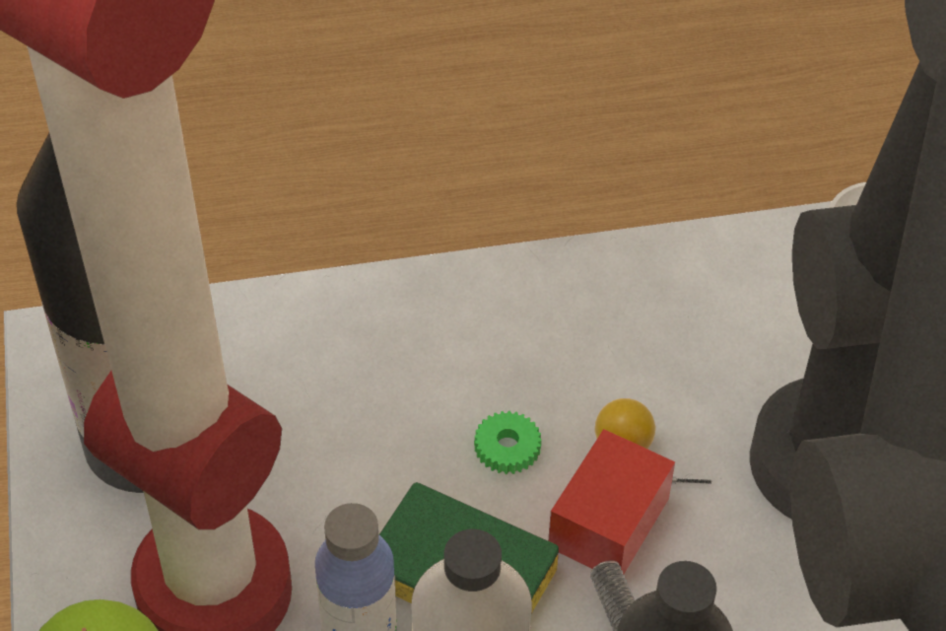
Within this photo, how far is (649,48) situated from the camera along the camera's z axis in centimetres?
253.1

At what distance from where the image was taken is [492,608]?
92.0 centimetres

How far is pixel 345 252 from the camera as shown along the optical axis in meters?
2.275

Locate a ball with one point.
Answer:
[627,421]

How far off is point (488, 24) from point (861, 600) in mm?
1923

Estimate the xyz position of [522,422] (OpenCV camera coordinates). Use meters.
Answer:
(0.033, 0.071, 1.162)

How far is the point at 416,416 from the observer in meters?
1.177

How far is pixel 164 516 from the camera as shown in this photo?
97.5cm

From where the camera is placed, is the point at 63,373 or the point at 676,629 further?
the point at 63,373

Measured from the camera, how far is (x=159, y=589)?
3.447 feet

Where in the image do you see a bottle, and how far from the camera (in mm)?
(355, 573), 980 mm

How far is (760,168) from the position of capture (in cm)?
238.1

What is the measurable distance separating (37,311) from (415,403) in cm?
27.9

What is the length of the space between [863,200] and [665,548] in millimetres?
286

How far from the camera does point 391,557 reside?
1002 mm

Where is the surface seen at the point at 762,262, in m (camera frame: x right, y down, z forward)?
(0.210, -0.038, 1.268)

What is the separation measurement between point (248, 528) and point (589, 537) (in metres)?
0.210
